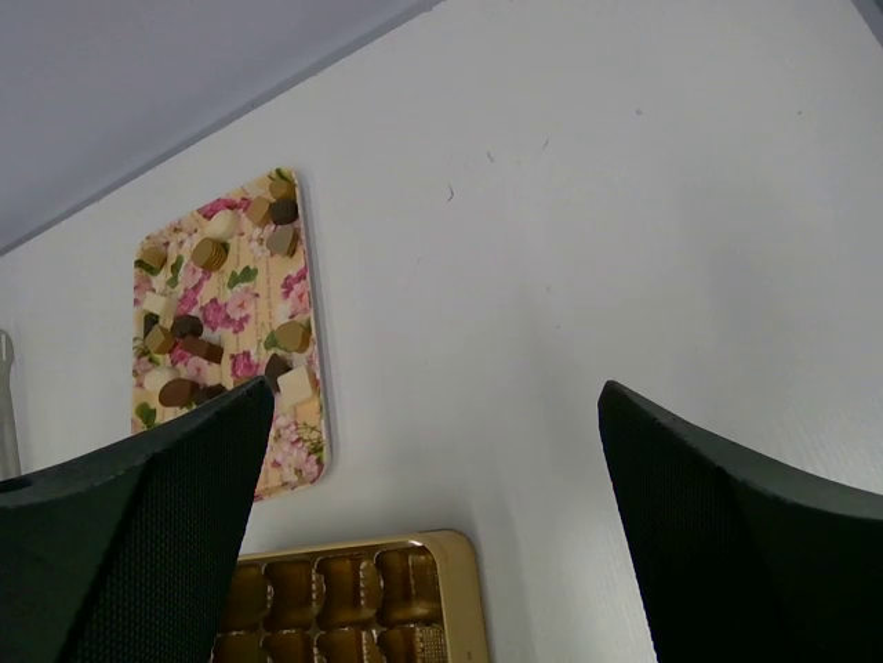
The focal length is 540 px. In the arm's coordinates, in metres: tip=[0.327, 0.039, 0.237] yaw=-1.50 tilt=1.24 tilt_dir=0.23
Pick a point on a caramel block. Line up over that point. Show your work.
Caramel block: pixel (197, 346)
Going straight down, the gripper lands at: (591, 464)
Gap right in the picture ≈ -0.334 m
Gap up in the picture ≈ 0.112 m
Picture right, in the arm's axes = (cos(yaw), sin(yaw)) = (cos(-1.50), sin(-1.50)) = (0.071, -0.997)
Picture up, in the arm's axes = (-sin(yaw), cos(yaw)) = (0.997, 0.071)
Move = gap right × picture right + gap up × picture up = -0.334 × (0.071, -0.997) + 0.112 × (0.997, 0.071) = (0.088, 0.341) m
Target = tip + move = (0.327, 0.039) + (0.088, 0.341) = (0.415, 0.380) m
Length of the move = √(0.088² + 0.341²) = 0.352 m
Already lined up (within 0.02 m)? 0.352 ≥ 0.02, so no
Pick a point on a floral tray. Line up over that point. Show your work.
Floral tray: pixel (258, 290)
Going straight down, the gripper lands at: (591, 464)
Gap right in the picture ≈ -0.282 m
Gap up in the picture ≈ 0.162 m
Picture right, in the arm's axes = (cos(yaw), sin(yaw)) = (cos(-1.50), sin(-1.50)) = (0.071, -0.997)
Picture up, in the arm's axes = (-sin(yaw), cos(yaw)) = (0.997, 0.071)
Move = gap right × picture right + gap up × picture up = -0.282 × (0.071, -0.997) + 0.162 × (0.997, 0.071) = (0.141, 0.293) m
Target = tip + move = (0.327, 0.039) + (0.141, 0.293) = (0.468, 0.332) m
Length of the move = √(0.141² + 0.293²) = 0.325 m
Already lined up (within 0.02 m)? 0.325 ≥ 0.02, so no
